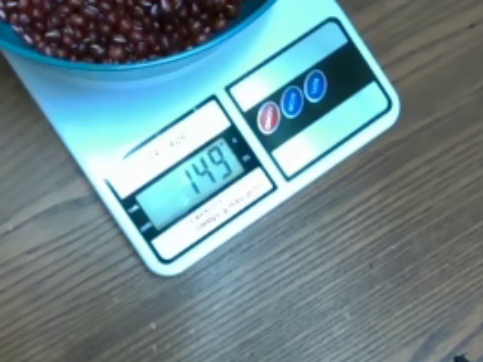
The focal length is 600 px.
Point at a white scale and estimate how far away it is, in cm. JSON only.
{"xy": [202, 139], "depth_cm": 29.0}
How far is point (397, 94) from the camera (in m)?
0.314
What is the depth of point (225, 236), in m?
0.289
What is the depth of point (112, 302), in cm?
29.8
